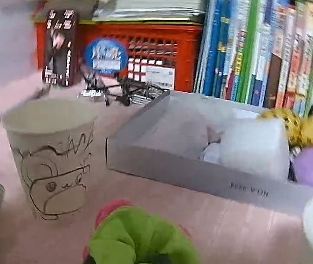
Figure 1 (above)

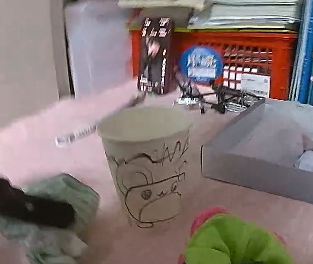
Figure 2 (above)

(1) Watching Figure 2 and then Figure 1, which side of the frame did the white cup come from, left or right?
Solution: right
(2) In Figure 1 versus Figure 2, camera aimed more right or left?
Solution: right
